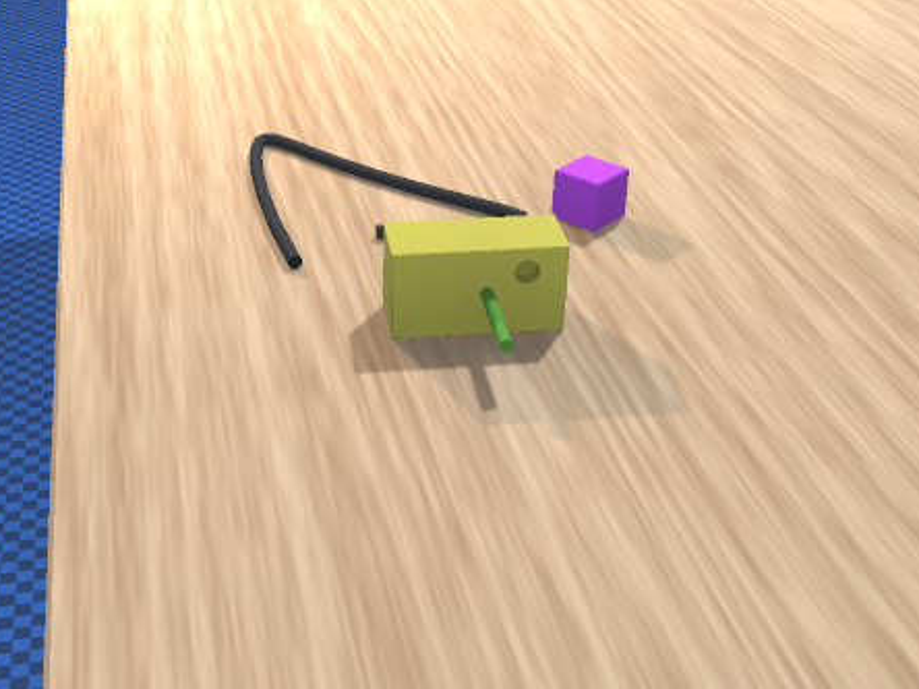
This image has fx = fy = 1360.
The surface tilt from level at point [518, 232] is 0°.
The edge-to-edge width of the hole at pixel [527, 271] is 1.1 cm.
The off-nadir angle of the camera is 59°.
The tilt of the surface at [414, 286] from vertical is 0°.
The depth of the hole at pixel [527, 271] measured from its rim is 0.7 cm.
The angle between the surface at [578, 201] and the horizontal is 90°.
